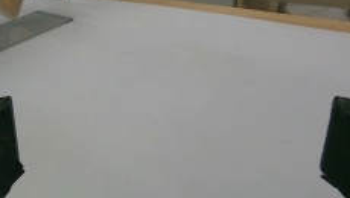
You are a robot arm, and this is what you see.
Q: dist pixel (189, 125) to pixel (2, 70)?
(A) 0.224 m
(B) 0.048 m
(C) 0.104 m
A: A
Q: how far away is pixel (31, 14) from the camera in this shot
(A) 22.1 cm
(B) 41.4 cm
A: B
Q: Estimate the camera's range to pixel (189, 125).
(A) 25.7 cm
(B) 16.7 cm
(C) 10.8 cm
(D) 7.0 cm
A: A
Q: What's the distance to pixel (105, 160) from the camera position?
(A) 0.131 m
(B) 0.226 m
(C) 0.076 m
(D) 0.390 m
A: B
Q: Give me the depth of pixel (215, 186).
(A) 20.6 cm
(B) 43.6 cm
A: A
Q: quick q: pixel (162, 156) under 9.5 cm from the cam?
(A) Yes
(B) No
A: B
